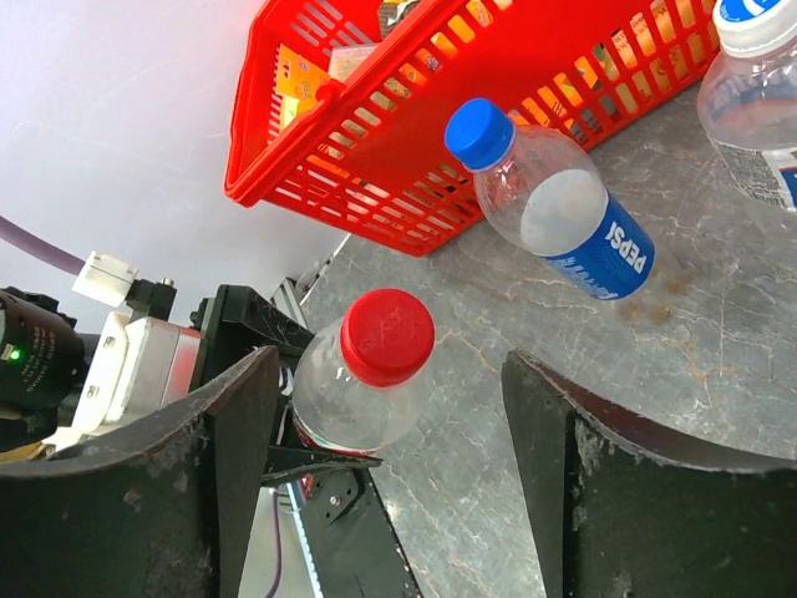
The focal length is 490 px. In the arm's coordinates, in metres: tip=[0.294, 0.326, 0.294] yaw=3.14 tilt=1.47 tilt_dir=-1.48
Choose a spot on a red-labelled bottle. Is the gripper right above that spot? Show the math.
Red-labelled bottle: at (364, 380)
Spot straight below the gripper: (678, 483)
Gap right in the image ≈ -0.024 m
Gap up in the image ≈ 0.003 m
Image right, in the arm's axes = (cos(yaw), sin(yaw)) = (cos(3.14), sin(3.14)) = (-1.000, 0.002)
Image up, in the arm's axes = (-sin(yaw), cos(yaw)) = (-0.002, -1.000)
Move = gap right * image right + gap up * image up = -0.024 * (-1.000, 0.002) + 0.003 * (-0.002, -1.000) = (0.024, -0.003) m
New position = tip + move = (0.294, 0.326) + (0.024, -0.003) = (0.318, 0.323) m
Length of the move = sqrt(0.024^2 + (-0.003)^2) = 0.024 m
Lined up (within 0.02 m)? 0.024 >= 0.02, so no
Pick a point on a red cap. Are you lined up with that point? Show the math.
Red cap: at (389, 327)
Spot straight below the gripper: (678, 483)
Gap right in the image ≈ -0.005 m
Gap up in the image ≈ 0.015 m
Image right, in the arm's axes = (cos(yaw), sin(yaw)) = (cos(3.14), sin(3.14)) = (-1.000, 0.002)
Image up, in the arm's axes = (-sin(yaw), cos(yaw)) = (-0.002, -1.000)
Move = gap right * image right + gap up * image up = -0.005 * (-1.000, 0.002) + 0.015 * (-0.002, -1.000) = (0.005, -0.015) m
New position = tip + move = (0.294, 0.326) + (0.005, -0.015) = (0.299, 0.311) m
Length of the move = sqrt(0.005^2 + (-0.015)^2) = 0.016 m
Lined up (within 0.02 m)? 0.016 < 0.02, so yes
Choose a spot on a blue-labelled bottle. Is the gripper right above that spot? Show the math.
Blue-labelled bottle: at (543, 196)
Spot straight below the gripper: (678, 483)
Gap right in the image ≈ 0.025 m (as if seen from straight overhead; perspective puts the point's pixel left of the landing spot)
Gap up in the image ≈ 0.113 m
Image right, in the arm's axes = (cos(yaw), sin(yaw)) = (cos(3.14), sin(3.14)) = (-1.000, 0.002)
Image up, in the arm's axes = (-sin(yaw), cos(yaw)) = (-0.002, -1.000)
Move = gap right * image right + gap up * image up = 0.025 * (-1.000, 0.002) + 0.113 * (-0.002, -1.000) = (-0.025, -0.113) m
New position = tip + move = (0.294, 0.326) + (-0.025, -0.113) = (0.269, 0.213) m
Length of the move = sqrt((-0.025)^2 + (-0.113)^2) = 0.116 m
Lined up (within 0.02 m)? 0.116 >= 0.02, so no
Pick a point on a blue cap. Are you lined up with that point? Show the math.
Blue cap: at (480, 131)
Spot straight below the gripper: (678, 483)
Gap right in the image ≈ 0.021 m (as if seen from straight overhead; perspective puts the point's pixel left of the landing spot)
Gap up in the image ≈ 0.121 m
Image right, in the arm's axes = (cos(yaw), sin(yaw)) = (cos(3.14), sin(3.14)) = (-1.000, 0.002)
Image up, in the arm's axes = (-sin(yaw), cos(yaw)) = (-0.002, -1.000)
Move = gap right * image right + gap up * image up = 0.021 * (-1.000, 0.002) + 0.121 * (-0.002, -1.000) = (-0.021, -0.121) m
New position = tip + move = (0.294, 0.326) + (-0.021, -0.121) = (0.273, 0.205) m
Length of the move = sqrt((-0.021)^2 + (-0.121)^2) = 0.123 m
Lined up (within 0.02 m)? 0.123 >= 0.02, so no
